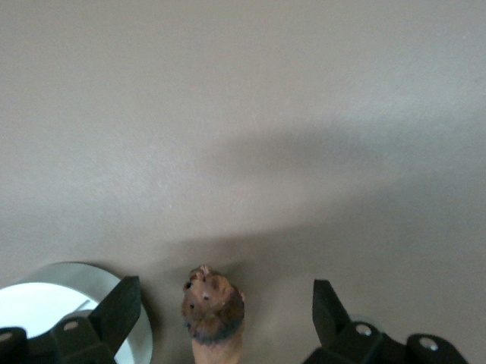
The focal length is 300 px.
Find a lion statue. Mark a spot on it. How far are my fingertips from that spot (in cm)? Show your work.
Where the fingertips would meet: at (226, 296), depth ~ 16.4 cm
Lion statue: at (213, 307), depth ~ 15.2 cm
Ahead = object depth - fingertip depth = 15.2 - 16.4 = -1.2 cm
Right of the fingertips ~ -0.6 cm
Down from the fingertips ~ 0.1 cm
Straight-line distance = sqrt(ahead**2 + right**2 + down**2) = sqrt((-1.2)**2 + (-0.6)**2 + 0.1**2) = 1.3 cm
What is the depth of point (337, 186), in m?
0.215
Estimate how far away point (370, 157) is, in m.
0.214
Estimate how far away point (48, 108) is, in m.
0.207
